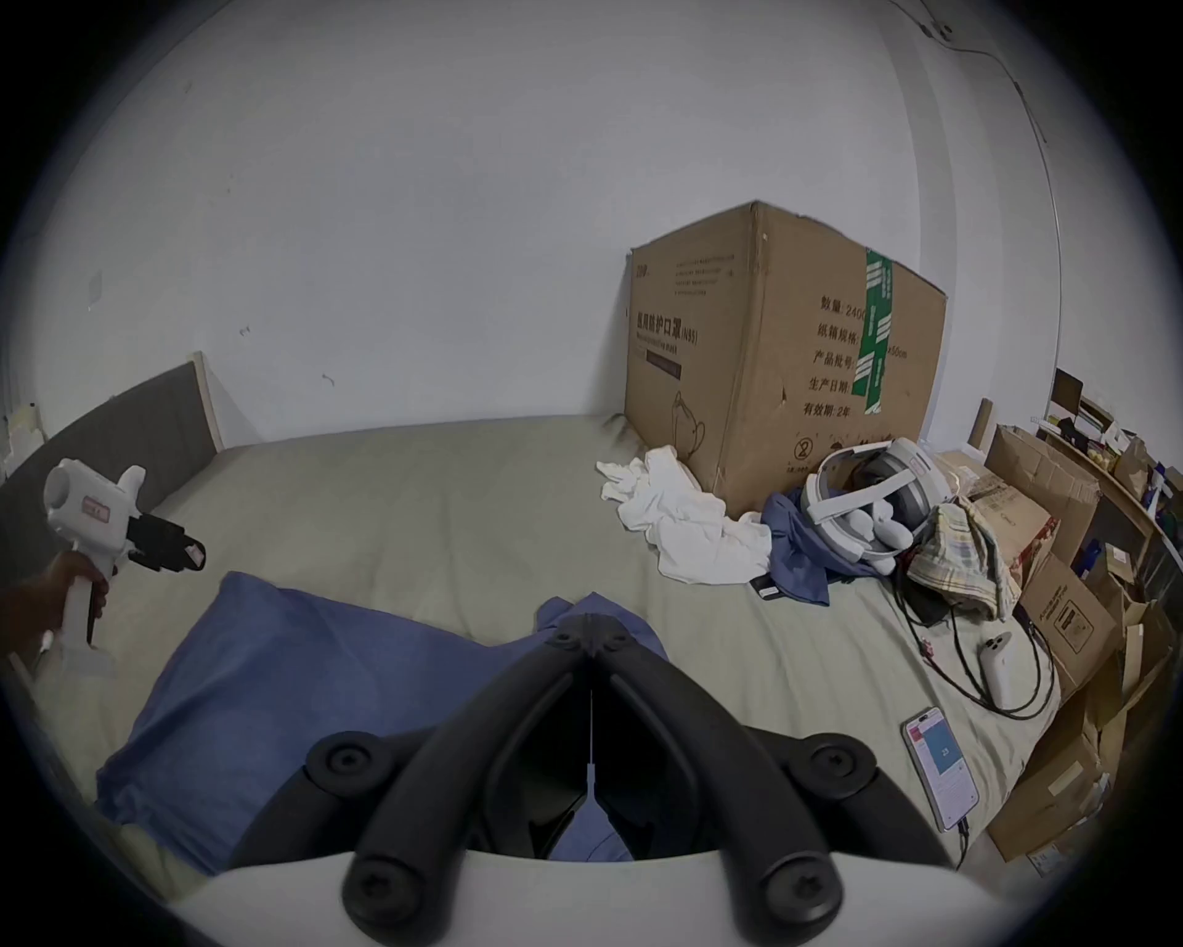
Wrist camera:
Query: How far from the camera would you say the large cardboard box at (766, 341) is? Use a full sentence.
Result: The large cardboard box at (766, 341) appears at a camera distance of 41.0 cm.
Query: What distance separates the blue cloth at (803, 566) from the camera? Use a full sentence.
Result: Seen from the camera, the blue cloth at (803, 566) lies at a depth of 42.7 cm.
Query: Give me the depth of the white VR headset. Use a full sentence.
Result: The white VR headset is at a depth of 42.7 cm.
